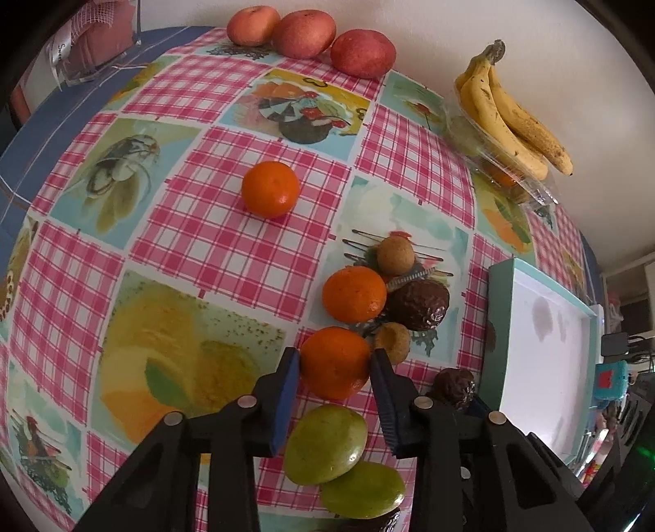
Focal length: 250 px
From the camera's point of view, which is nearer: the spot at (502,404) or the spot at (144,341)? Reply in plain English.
Looking at the spot at (502,404) and the spot at (144,341), what sits nearer the lens is the spot at (144,341).
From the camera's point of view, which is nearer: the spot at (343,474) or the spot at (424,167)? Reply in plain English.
Looking at the spot at (343,474) and the spot at (424,167), what sits nearer the lens is the spot at (343,474).
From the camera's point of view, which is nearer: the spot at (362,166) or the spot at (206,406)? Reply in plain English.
Looking at the spot at (362,166) and the spot at (206,406), what sits nearer the lens is the spot at (206,406).
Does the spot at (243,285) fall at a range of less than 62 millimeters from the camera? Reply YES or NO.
NO
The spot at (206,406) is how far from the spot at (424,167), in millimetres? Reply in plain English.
The distance separating the spot at (424,167) and the spot at (206,406) is roughly 251 millimeters.
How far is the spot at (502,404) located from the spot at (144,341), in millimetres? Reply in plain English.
The Euclidean distance from the spot at (502,404) to the spot at (144,341) measures 283 millimeters.
